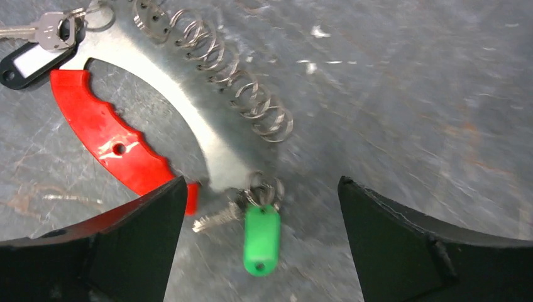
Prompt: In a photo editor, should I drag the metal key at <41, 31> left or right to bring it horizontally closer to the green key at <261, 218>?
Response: Right

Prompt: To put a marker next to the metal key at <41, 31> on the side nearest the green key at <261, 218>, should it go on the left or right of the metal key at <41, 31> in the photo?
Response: Right

